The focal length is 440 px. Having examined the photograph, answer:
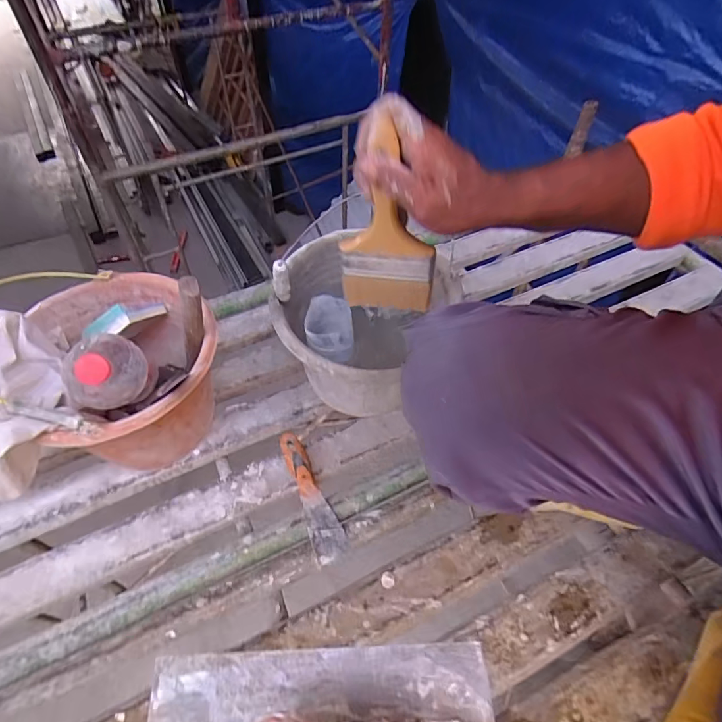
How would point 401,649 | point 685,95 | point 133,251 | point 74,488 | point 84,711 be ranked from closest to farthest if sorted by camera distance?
point 401,649 < point 84,711 < point 74,488 < point 685,95 < point 133,251

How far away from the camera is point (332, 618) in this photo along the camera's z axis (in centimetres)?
54.2

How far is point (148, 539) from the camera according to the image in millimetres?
603

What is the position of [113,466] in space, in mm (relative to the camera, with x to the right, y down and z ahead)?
(-384, 164, 662)

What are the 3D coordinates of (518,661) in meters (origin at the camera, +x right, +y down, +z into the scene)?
(0.184, 0.353, 0.520)

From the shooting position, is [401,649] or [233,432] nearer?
[401,649]

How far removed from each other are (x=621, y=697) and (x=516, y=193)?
0.56 meters

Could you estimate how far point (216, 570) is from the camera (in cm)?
57.8

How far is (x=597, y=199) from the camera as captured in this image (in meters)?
0.38

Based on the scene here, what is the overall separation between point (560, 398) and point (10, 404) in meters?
0.55

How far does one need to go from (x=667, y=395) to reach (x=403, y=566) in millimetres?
393

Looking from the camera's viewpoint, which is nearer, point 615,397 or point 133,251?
point 615,397

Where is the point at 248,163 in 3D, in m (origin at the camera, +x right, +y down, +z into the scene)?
(-0.486, -0.846, 1.877)

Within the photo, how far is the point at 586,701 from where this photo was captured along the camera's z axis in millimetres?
501

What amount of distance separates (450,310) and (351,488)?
36.8 cm

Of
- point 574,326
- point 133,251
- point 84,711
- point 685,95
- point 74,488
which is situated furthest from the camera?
point 133,251

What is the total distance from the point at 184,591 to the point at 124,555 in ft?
0.33

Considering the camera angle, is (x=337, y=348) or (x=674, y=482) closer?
(x=674, y=482)

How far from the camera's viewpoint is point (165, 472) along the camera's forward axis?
66.7 cm

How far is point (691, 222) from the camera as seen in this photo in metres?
0.38

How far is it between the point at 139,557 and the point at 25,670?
165 millimetres

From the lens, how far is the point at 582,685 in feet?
1.68

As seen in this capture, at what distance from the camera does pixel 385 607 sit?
21.70 inches
